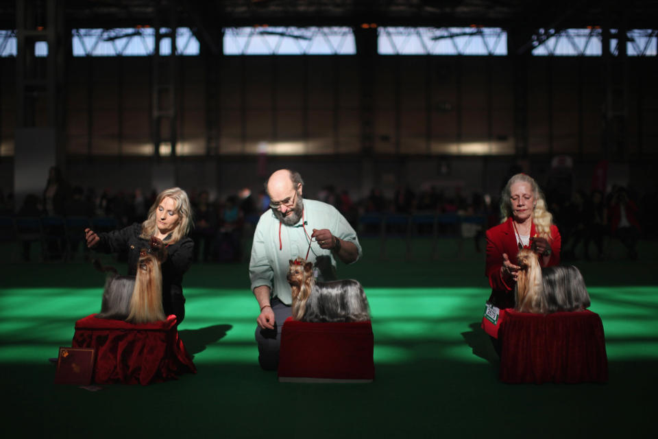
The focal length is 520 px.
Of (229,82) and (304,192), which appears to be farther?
(229,82)

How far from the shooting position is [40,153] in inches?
436

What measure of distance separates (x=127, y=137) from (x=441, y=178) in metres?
14.4

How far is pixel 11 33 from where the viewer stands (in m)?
24.2

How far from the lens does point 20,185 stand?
1106 centimetres

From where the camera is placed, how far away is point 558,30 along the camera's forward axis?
21.0 meters

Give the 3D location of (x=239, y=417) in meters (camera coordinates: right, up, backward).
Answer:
(-0.48, -1.07, -2.81)

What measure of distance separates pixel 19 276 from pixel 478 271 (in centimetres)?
749

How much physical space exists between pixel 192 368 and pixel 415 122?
21237mm

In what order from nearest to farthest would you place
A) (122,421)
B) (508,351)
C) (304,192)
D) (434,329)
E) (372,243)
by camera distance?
1. (122,421)
2. (508,351)
3. (304,192)
4. (434,329)
5. (372,243)

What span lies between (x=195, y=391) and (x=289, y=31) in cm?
2260

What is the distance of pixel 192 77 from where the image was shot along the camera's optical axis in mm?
23516

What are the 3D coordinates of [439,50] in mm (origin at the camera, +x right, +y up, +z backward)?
(5011, 7695, -23703)

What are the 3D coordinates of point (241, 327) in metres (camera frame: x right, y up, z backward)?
(-0.83, -1.02, -4.91)

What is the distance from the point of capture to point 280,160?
2359 cm

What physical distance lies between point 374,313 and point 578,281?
2636mm

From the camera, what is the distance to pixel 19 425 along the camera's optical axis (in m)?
2.69

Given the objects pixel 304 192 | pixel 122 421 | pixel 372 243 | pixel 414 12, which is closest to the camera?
pixel 122 421

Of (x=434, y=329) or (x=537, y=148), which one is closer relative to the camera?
(x=434, y=329)

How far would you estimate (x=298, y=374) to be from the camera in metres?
3.31

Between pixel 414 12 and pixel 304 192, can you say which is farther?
pixel 414 12

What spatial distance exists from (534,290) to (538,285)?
4 centimetres

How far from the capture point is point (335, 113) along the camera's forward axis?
2355 cm
